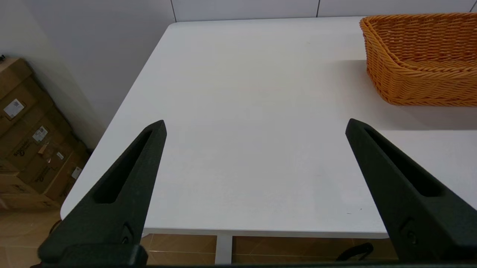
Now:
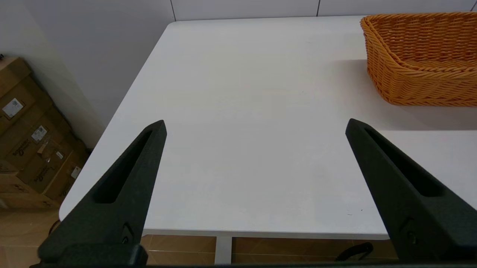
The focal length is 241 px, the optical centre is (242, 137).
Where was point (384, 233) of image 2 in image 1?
[384, 231]
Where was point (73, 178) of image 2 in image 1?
[73, 178]
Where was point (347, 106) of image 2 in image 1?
[346, 106]
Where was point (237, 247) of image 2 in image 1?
[237, 247]
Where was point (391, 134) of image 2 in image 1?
[390, 133]
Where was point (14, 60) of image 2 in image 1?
[15, 61]
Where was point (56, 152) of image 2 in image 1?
[57, 153]
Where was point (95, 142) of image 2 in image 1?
[95, 143]
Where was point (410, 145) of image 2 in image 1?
[409, 145]
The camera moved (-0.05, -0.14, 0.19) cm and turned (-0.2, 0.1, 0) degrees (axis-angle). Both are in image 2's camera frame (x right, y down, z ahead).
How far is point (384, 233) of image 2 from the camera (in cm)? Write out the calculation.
In image 1: (384, 231)
Lens distortion: small
With the camera's turn undone = (384, 231) rotated by (0.2, -0.1, 0) degrees = (383, 230)
Disparity in y = 230 - 233 = -3 px, too small to triangulate
Depth ≈ 26.2 cm
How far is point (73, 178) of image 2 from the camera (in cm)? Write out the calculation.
In image 1: (73, 178)
Lens distortion: small
With the camera's turn undone = (73, 178) rotated by (0.2, -0.1, 0) degrees = (72, 177)
Disparity in x = 72 - 73 = -1 px, too small to triangulate
Depth ≈ 111.0 cm
